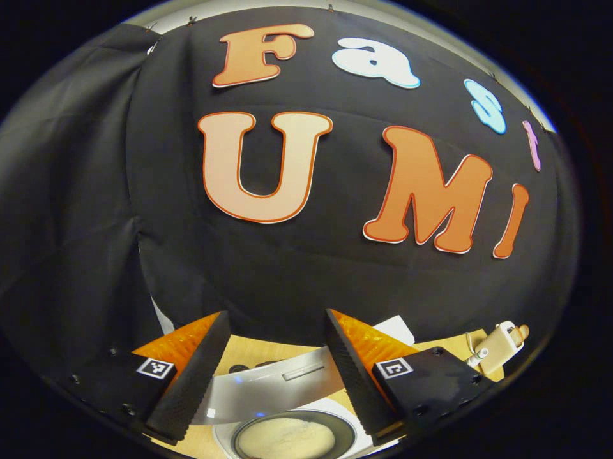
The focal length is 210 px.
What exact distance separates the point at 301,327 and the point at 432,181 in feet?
1.913

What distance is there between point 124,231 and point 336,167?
62.0 centimetres

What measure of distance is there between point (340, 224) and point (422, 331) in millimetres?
545

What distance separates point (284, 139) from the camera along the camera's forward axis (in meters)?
0.393

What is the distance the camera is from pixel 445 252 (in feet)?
1.430

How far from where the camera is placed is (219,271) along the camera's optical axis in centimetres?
53.1

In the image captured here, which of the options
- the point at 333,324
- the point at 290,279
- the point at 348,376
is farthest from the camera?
the point at 290,279

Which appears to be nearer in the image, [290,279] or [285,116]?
[285,116]

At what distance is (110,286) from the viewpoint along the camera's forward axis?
361mm

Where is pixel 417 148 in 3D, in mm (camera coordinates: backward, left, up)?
(-359, -246, 194)

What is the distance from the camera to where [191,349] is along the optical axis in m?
0.079

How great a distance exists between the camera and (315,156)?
40.4cm

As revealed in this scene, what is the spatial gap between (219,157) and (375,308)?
600 mm

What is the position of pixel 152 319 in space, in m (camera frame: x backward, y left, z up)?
(-0.559, 0.591, -0.415)

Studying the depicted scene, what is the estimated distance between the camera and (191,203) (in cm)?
47.0

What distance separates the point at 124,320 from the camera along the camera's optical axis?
0.400 m

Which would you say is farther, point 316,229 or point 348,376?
point 316,229

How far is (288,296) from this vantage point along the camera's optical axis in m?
0.530

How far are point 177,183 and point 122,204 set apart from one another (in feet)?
0.687

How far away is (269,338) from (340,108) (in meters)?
0.795

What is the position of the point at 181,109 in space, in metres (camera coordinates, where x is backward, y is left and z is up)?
(-0.371, 0.310, 0.363)

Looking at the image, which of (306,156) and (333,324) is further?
(306,156)

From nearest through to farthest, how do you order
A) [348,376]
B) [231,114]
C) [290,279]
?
[348,376] → [231,114] → [290,279]
